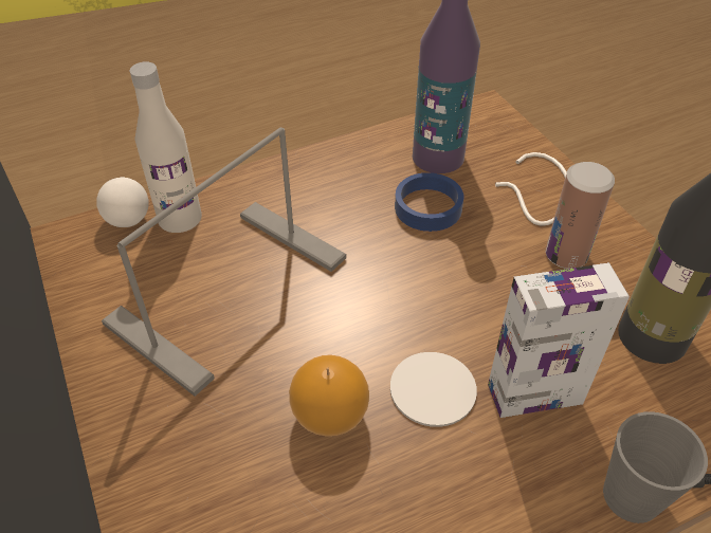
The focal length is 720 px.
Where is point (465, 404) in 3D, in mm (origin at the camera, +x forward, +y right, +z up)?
(772, 117, -147)

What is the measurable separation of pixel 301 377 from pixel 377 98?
2168 mm

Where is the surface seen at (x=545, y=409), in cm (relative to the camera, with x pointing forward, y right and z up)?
(77.0, 20.1, -15.2)

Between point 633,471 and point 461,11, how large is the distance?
0.56 metres

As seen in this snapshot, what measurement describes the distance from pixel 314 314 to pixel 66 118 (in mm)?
2180

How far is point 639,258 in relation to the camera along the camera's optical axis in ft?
3.03

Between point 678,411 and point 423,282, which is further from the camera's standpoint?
point 423,282

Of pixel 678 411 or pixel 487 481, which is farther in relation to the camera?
pixel 678 411

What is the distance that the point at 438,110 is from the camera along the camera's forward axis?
95.8 centimetres

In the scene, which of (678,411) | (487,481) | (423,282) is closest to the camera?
(487,481)

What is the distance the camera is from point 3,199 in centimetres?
80.1

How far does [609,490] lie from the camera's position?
0.68 metres

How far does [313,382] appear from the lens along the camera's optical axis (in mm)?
707

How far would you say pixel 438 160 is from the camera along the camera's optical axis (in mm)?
1018

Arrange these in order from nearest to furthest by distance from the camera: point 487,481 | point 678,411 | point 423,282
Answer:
point 487,481, point 678,411, point 423,282

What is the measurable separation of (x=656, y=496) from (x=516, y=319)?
0.19m

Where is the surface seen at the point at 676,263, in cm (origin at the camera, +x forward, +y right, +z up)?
(71.2, 31.2, 0.3)

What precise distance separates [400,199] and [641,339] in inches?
13.61

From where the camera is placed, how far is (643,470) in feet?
2.33

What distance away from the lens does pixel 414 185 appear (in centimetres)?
100.1

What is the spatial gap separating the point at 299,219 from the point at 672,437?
0.52 metres

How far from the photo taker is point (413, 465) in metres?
0.73
